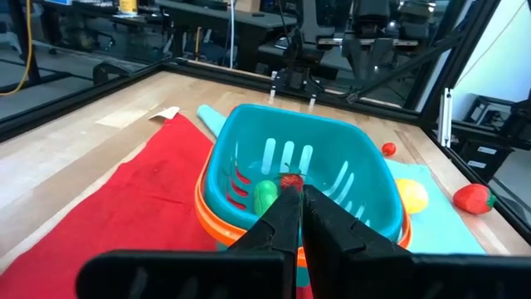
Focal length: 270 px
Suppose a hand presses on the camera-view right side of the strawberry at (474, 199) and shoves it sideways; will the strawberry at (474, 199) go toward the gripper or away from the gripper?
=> toward the gripper
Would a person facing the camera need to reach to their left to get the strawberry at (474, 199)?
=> yes
